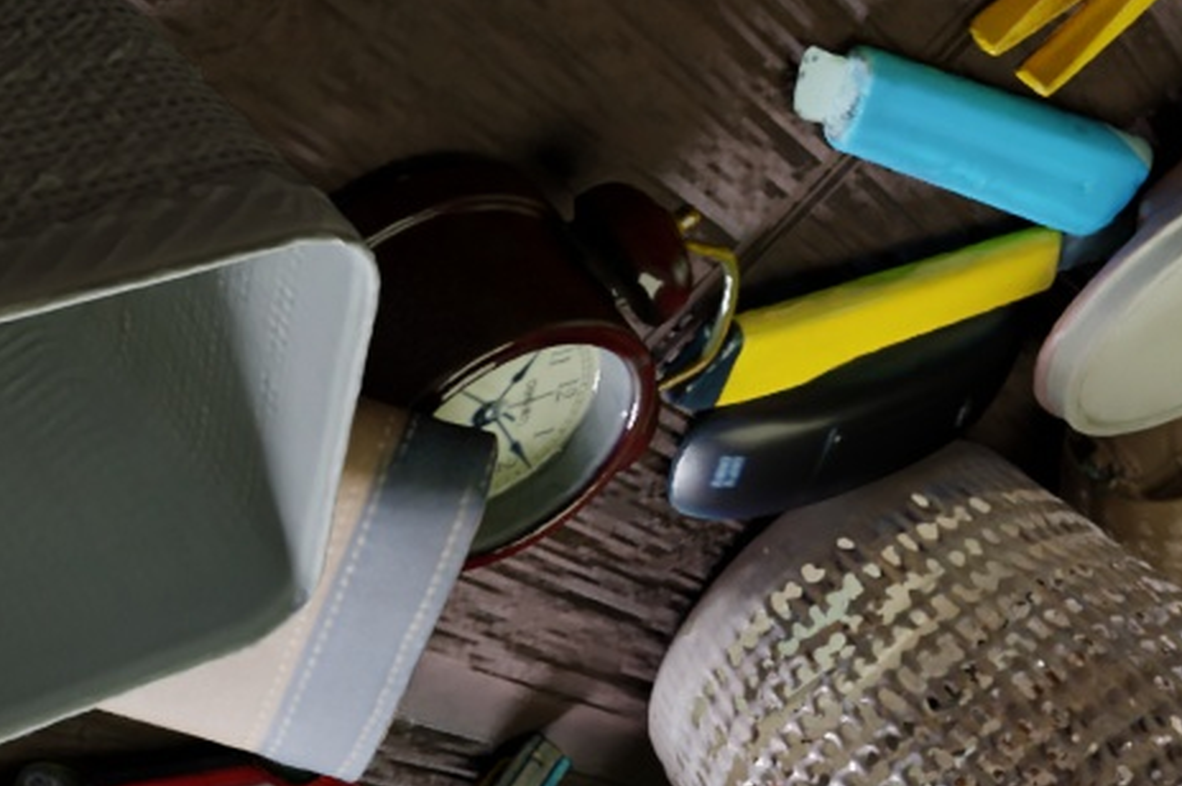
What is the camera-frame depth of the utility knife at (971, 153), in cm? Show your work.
Opposite edges: (795, 77), (1135, 198)
Real span across the line of sight ~ 9.6 cm
Span in pixels = sqrt((1135 - 795)**2 + (198 - 77)**2) = 361 px
Focal length ~ 2340 px
Distance = focal length * real span / span in pixels = 2340 * 9.6 / 361 = 62.2 cm
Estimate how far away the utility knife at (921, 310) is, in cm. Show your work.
Opposite edges: (704, 366), (1106, 247)
Real span across the line of sight ~ 12.0 cm
Span in pixels = sqrt((1106 - 704)**2 + (366 - 247)**2) = 419 px
Distance = focal length * real span / span in pixels = 2340 * 12.0 / 419 = 67.0 cm
